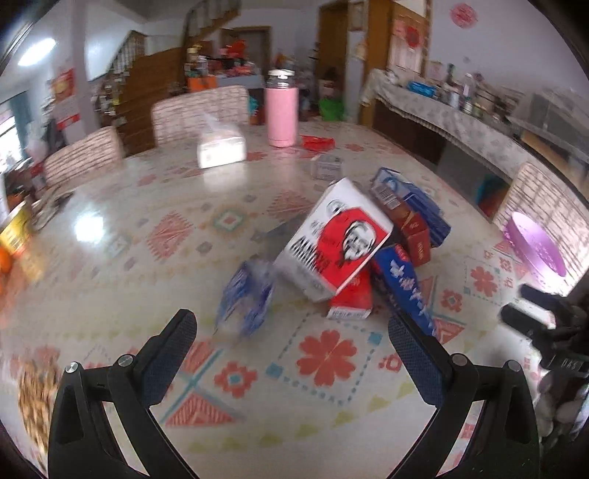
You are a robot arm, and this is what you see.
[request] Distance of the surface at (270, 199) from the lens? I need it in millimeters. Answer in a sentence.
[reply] Looking through the camera, the surface at (270, 199) is about 346 mm away.
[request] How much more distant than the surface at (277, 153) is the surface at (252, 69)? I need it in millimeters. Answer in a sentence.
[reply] Along the optical axis, the surface at (252, 69) is offset behind the surface at (277, 153) by 1780 mm.
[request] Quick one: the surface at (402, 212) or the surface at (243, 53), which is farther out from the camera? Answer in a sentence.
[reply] Of the surface at (243, 53) and the surface at (402, 212), the one farther from the camera is the surface at (243, 53).
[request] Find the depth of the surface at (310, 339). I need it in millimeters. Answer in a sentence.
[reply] Along the camera's viewing axis, the surface at (310, 339) is 195 mm out.
